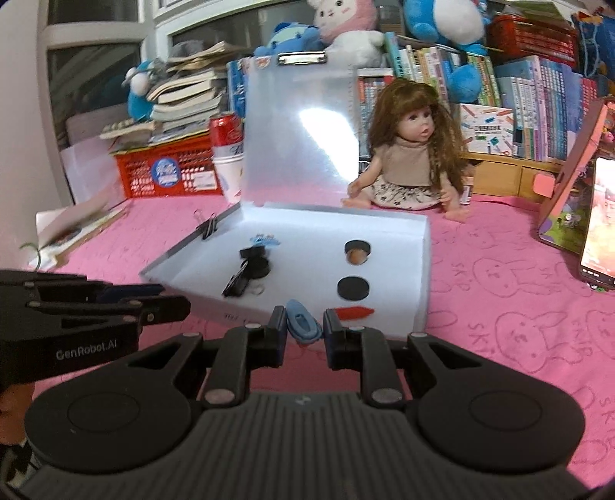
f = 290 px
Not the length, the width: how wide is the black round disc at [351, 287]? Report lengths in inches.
1.3 inches
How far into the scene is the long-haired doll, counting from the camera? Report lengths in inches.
17.6 inches
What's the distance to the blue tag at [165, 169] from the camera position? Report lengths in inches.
25.6 inches
